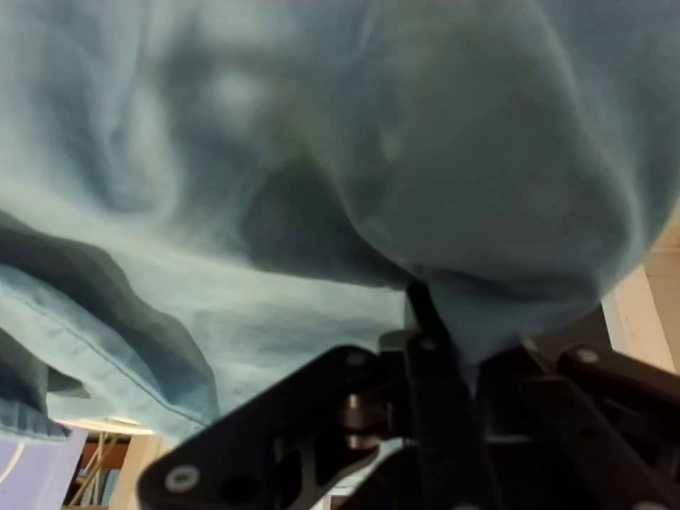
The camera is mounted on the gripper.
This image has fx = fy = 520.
How far does the camera sit from point column 79, row 180? Approx. 151 mm.
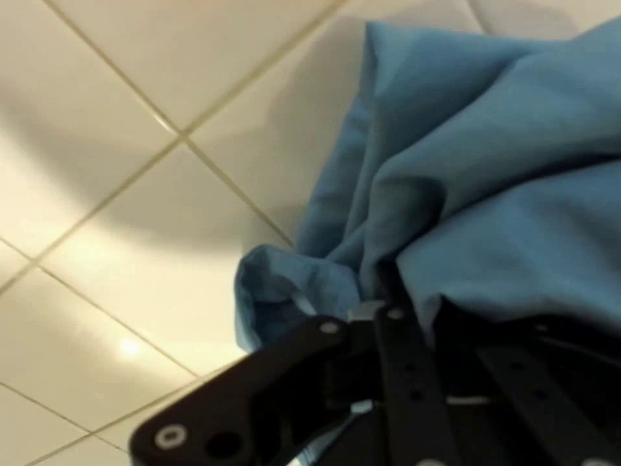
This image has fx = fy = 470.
How far does the camera sit from point column 136, row 413? Approx. 315 mm.
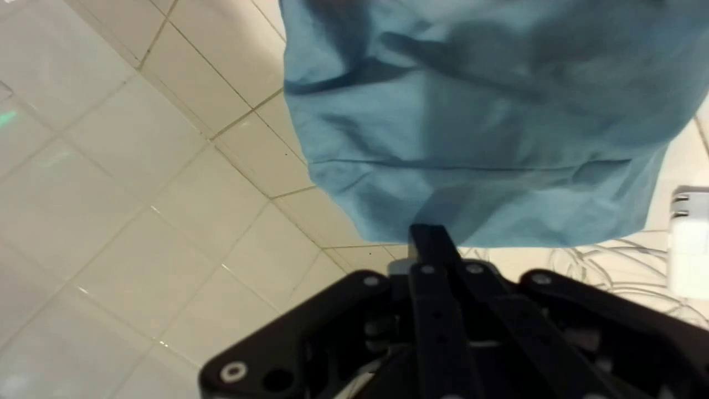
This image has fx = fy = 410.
How far does the camera sit from point column 589, row 310? Approx. 106 mm.
